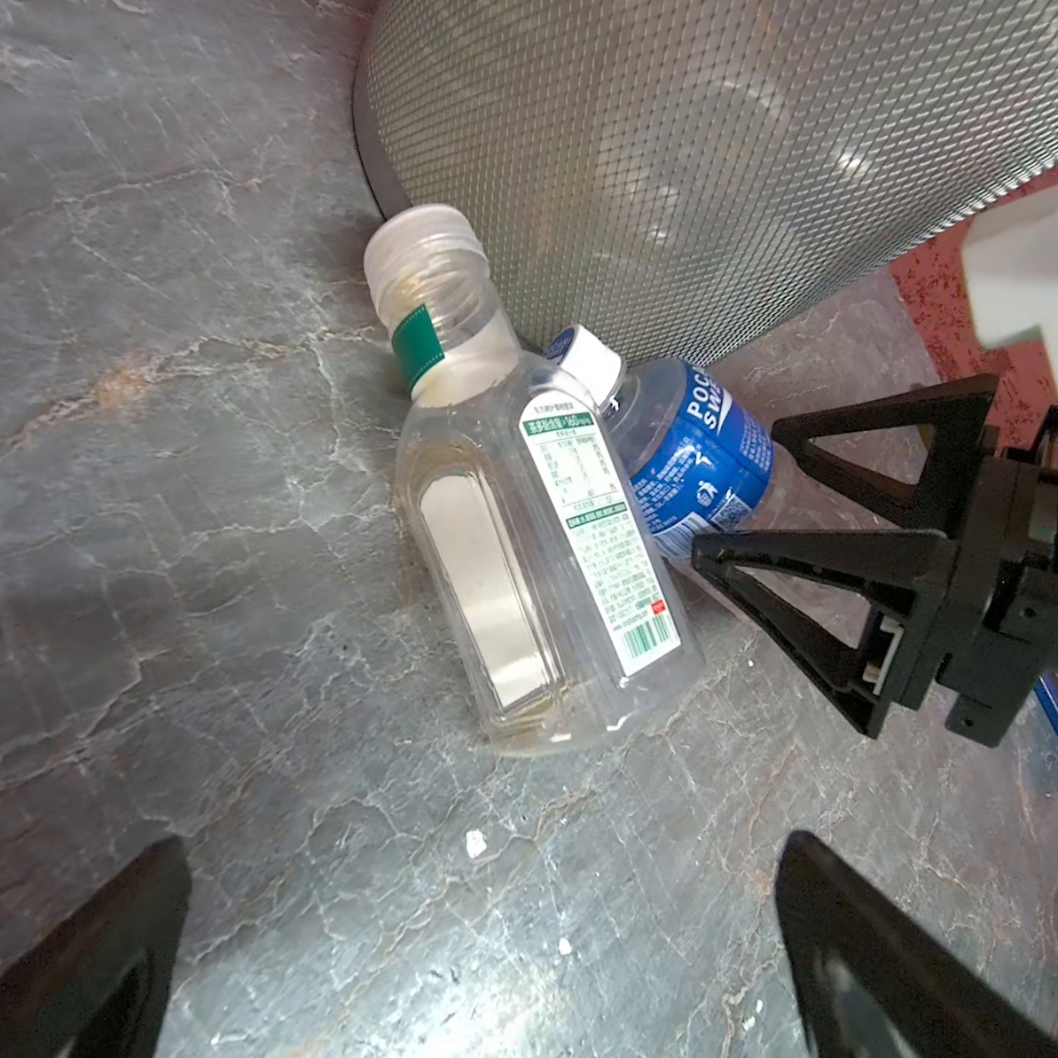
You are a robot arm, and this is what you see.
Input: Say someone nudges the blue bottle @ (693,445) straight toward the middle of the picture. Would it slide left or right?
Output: left
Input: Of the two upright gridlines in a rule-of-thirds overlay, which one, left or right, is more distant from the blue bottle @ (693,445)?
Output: left
